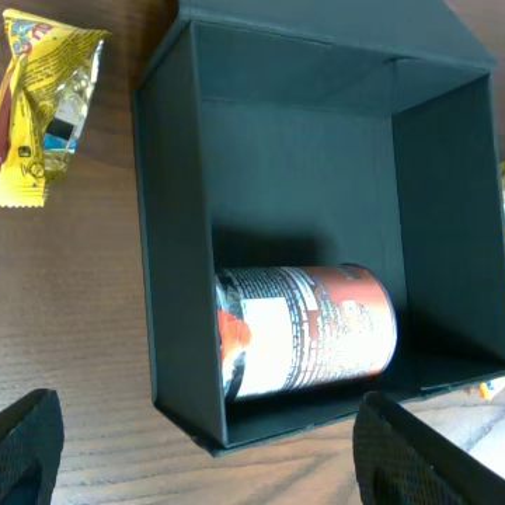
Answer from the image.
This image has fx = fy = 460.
Where along the depth axis is the red can, counting from the camera? (in cm) Roughly is fine.
22 cm.

The red can is to the right of the end effector, true?
Yes.

